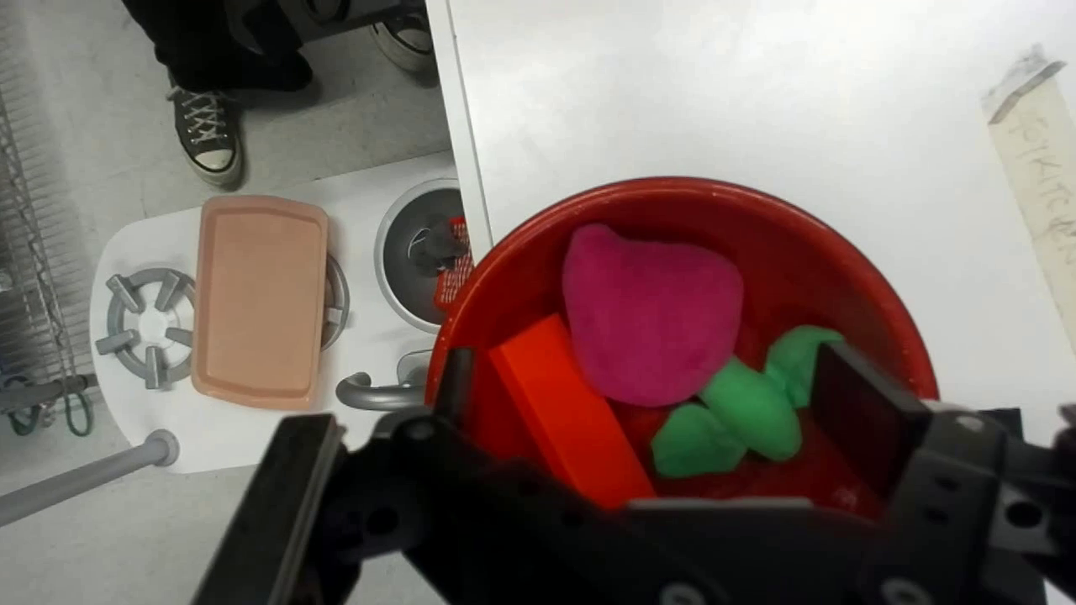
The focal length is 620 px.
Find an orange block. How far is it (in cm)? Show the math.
Pixel: (579, 421)
Edge pixels: (536, 443), (607, 402)
Size in the image = √((607 - 536)² + (443 - 402)²) = 82 px
Real size ≈ 3.0 cm
Depth = focal length × real size / size in the image = 620 × 3.0 / 82 = 22.7 cm
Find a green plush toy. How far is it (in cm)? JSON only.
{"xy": [752, 409], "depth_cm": 21.6}
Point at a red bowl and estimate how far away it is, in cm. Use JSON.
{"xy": [672, 189], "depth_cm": 19.8}
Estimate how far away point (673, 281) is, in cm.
21.5
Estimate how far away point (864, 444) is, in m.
0.138
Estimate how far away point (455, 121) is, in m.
0.259
